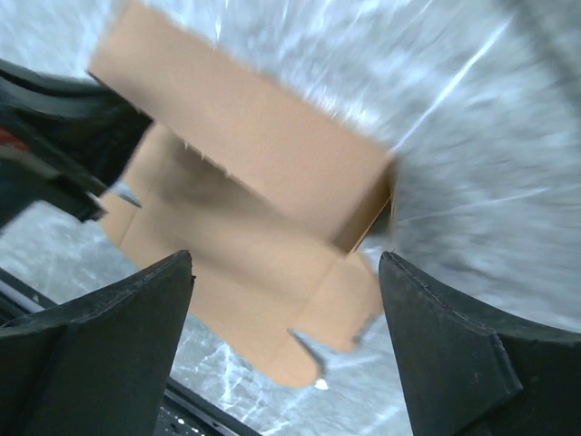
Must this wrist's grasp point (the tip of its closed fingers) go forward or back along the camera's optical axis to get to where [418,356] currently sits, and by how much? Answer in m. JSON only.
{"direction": "back", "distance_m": 0.046}

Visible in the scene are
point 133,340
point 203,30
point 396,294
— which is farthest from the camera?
point 203,30

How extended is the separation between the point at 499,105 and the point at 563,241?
3.54 inches

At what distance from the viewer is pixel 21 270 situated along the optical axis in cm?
40.4

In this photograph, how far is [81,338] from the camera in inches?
2.95

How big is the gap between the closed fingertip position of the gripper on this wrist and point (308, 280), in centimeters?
12.9

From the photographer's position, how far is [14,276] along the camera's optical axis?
1.342 feet

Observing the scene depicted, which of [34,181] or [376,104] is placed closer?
[34,181]

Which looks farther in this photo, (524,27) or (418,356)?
(524,27)

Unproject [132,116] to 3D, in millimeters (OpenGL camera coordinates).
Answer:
(-111, 67, -239)

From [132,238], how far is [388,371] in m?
0.251

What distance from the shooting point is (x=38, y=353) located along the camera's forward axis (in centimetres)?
6.3

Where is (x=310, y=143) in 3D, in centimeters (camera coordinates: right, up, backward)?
(0.6, 3.5, -17.1)

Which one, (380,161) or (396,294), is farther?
(380,161)

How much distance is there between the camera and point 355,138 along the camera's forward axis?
16.8 centimetres

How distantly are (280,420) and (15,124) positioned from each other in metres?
0.277

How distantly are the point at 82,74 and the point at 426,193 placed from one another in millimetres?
331

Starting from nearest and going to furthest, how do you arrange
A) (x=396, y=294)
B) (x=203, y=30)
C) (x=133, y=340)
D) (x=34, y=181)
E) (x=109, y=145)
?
(x=133, y=340), (x=396, y=294), (x=34, y=181), (x=109, y=145), (x=203, y=30)

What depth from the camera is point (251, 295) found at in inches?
11.55

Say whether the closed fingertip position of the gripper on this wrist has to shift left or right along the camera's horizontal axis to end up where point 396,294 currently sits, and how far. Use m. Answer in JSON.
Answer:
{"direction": "right", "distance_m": 0.041}

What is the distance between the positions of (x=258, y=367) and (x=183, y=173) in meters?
0.175

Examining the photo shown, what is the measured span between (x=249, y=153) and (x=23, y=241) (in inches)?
14.35

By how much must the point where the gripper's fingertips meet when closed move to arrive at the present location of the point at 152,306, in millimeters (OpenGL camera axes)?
(-39, -10, 39)

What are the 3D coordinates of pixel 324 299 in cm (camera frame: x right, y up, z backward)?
(2.1, -6.3, -27.0)

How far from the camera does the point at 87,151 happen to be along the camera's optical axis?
0.224 meters

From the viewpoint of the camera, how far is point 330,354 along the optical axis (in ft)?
0.900

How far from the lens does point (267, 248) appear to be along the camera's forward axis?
0.284 m
